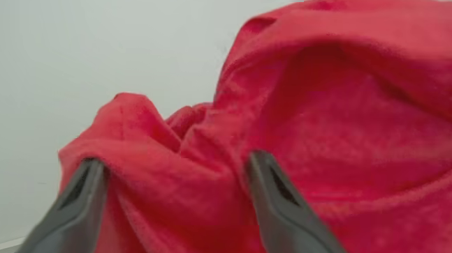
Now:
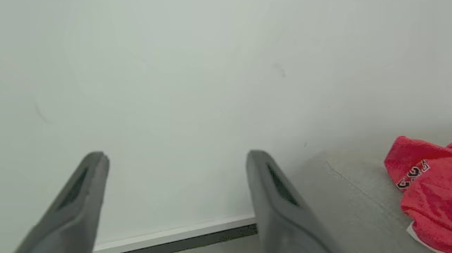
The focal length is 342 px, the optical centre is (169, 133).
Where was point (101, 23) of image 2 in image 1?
[25, 18]
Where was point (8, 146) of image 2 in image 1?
out of view
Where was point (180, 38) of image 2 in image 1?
[112, 30]
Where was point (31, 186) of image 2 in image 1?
out of view
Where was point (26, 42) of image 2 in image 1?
out of view
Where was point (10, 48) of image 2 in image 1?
out of view
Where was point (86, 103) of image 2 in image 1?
[17, 101]
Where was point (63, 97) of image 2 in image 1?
out of view
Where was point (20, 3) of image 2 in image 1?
out of view
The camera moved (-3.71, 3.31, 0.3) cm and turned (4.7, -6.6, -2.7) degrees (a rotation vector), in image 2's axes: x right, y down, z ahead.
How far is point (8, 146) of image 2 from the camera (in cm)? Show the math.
Same point in image 1: out of view, so can't triangulate
Depth by eye ≈ 52.4 cm
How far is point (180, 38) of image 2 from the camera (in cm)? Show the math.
Same point in image 1: (112, 30)
Lens distortion: small
With the camera's turn undone = (112, 30) rotated by (-4.7, 6.6, 2.7) degrees = (157, 59)
Parallax in x = 157 − 180 = -23 px
Pixels from centre = 157 − 169 = -12 px
Depth = (focal length × move right − pixels from centre × move ahead) ÷ parallax = (342 × (-3.71) − (-12) × 0.3) ÷ (-23) = (-1268.82 − (-3.6)) ÷ (-23) = -1265.22 ÷ (-23) = 55.0 cm
